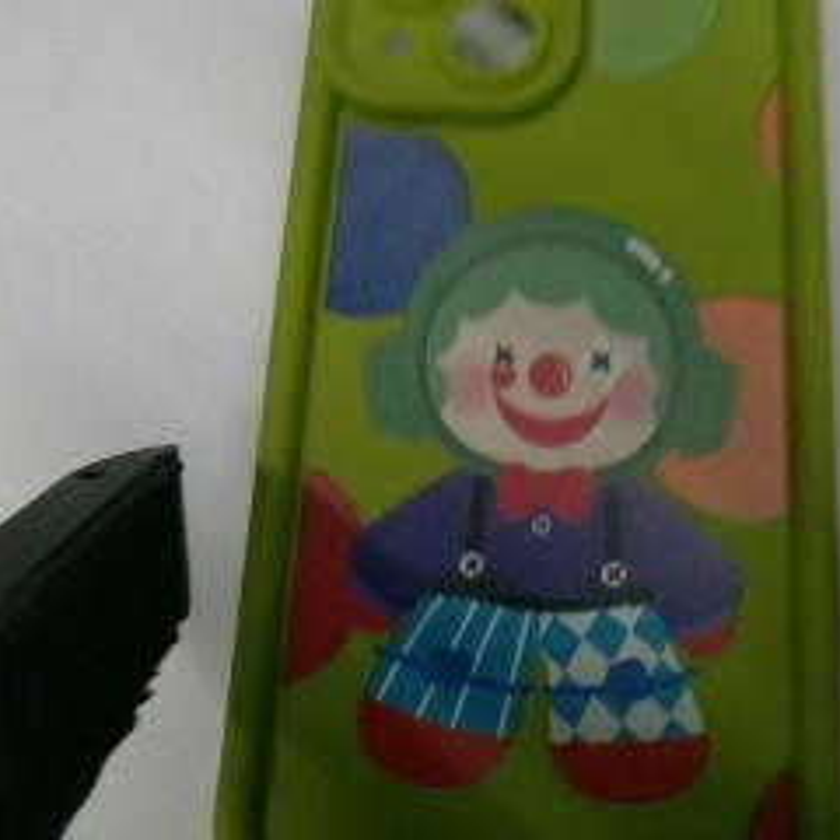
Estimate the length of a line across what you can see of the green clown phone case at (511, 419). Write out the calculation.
Real size ≈ 7.4 cm
Endpoints: (267, 419), (827, 419)
Size in the image = 827 − 267 = 560 px
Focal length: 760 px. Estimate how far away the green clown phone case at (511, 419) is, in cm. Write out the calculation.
Depth = focal length × real size / size in the image = 760 × 7.4 / 560 = 10.0 cm
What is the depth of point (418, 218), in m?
0.108
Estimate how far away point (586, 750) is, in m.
0.093
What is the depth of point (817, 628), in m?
0.092
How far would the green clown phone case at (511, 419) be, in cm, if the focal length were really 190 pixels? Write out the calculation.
Depth = focal length × real size / size in the image = 190 × 7.4 / 560 = 2.5 cm
